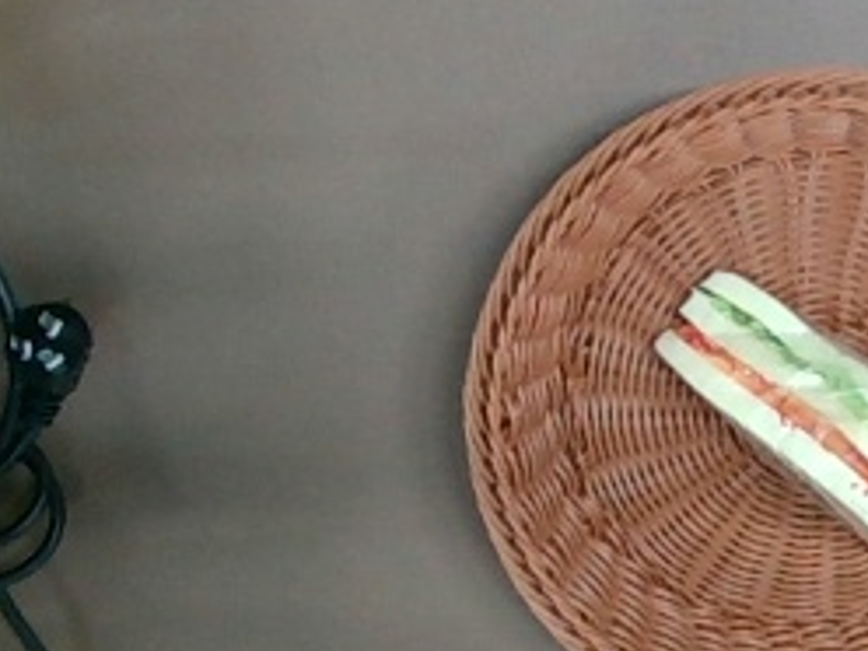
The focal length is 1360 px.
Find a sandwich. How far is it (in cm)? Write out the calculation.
Location: (817, 407)
Endpoints: (777, 457), (858, 361)
Size in pixels = √((858 − 777)² + (457 − 361)²) = 126 px
Real size ≈ 4.9 cm
Depth = focal length × real size / size in pixels = 1360 × 4.9 / 126 = 52.9 cm
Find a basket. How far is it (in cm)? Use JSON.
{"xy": [614, 526], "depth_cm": 62.2}
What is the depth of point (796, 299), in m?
0.59
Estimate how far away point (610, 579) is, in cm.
61.2
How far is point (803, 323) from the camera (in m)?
0.55
